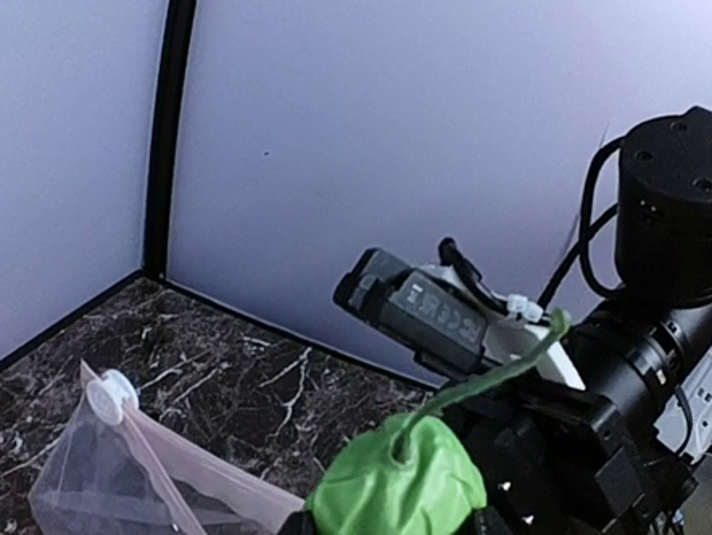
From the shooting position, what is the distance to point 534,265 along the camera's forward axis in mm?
700

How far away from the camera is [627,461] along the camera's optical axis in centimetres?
17.3

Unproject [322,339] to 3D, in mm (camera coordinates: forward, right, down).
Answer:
(859, -52, 112)

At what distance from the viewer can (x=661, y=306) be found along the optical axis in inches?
7.96

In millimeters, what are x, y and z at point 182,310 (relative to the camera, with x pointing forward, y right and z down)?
(783, -253, 64)

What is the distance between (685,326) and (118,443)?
0.755 ft

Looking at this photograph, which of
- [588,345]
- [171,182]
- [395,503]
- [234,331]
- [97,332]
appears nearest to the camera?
[395,503]

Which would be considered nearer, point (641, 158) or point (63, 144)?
point (641, 158)

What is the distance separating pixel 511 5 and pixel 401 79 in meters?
0.17

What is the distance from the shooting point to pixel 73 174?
0.65m

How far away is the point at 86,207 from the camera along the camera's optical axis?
69.9cm

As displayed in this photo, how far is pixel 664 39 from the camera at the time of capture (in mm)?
538

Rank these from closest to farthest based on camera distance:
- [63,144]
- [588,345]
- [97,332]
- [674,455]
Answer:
[588,345]
[674,455]
[63,144]
[97,332]

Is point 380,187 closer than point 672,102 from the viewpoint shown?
No

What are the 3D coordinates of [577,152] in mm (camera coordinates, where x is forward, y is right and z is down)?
(626, 270, -139)

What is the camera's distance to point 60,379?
23.37 inches

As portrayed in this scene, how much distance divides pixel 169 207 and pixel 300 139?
0.27 metres

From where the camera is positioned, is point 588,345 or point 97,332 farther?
point 97,332

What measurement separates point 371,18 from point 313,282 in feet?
1.27

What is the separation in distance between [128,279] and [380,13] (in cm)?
55.1

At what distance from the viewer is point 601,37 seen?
0.56 metres

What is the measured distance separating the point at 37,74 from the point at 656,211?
623 millimetres

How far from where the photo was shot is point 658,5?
1.722ft
